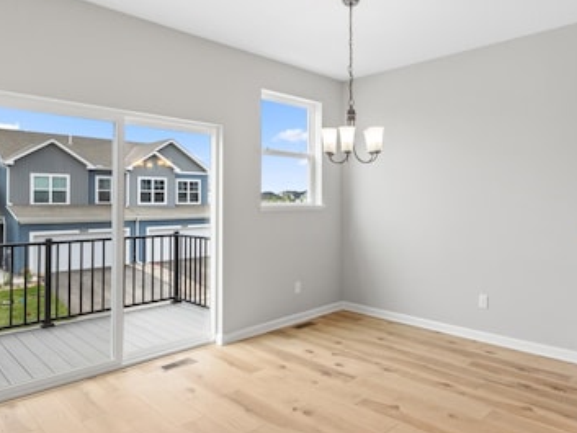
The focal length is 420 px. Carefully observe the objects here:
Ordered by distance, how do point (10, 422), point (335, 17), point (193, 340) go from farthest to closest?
point (193, 340) > point (335, 17) > point (10, 422)

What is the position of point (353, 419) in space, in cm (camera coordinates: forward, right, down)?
(265, 43, 126)

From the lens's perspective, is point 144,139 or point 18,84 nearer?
point 18,84

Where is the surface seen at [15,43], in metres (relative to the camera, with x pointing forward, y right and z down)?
(3.01, -1.81, -1.17)

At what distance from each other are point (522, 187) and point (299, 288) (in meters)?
2.55

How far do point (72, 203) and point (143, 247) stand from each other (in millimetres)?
1445

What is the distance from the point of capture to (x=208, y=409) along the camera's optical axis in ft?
9.41

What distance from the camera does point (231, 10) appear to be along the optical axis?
3.33 metres

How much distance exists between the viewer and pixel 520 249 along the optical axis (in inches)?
144

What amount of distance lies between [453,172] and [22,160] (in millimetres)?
3678

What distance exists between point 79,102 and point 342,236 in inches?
125

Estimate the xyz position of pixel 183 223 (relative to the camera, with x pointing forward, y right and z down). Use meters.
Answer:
(4.32, -1.00, 0.06)

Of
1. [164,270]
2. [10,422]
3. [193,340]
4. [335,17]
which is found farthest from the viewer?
[164,270]

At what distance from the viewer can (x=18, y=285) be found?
4.16m

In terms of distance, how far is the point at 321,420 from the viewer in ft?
8.69

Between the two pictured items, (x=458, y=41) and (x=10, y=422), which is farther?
(x=458, y=41)

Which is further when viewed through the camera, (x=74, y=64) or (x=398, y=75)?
(x=398, y=75)

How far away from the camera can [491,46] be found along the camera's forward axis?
3.80 meters

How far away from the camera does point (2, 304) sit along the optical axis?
14.3ft

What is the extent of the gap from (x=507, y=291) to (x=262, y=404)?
95.9 inches

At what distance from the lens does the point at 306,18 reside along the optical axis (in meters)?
3.42

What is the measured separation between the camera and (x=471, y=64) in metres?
3.95

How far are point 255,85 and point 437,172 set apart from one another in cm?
208
